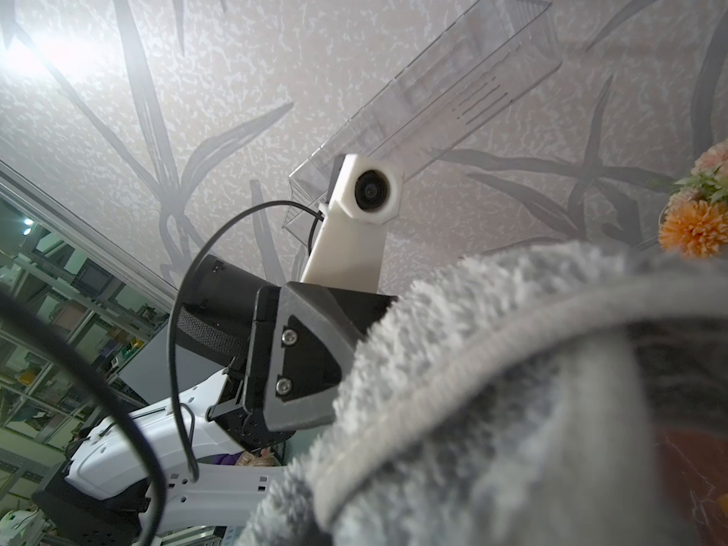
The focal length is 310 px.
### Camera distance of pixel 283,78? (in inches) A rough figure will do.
17 inches

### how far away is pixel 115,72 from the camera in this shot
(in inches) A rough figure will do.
17 inches

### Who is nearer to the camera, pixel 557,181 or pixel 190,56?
pixel 190,56

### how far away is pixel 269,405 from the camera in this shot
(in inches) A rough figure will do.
6 inches

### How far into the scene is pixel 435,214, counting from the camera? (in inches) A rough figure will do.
21 inches

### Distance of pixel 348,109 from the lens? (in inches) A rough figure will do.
17 inches

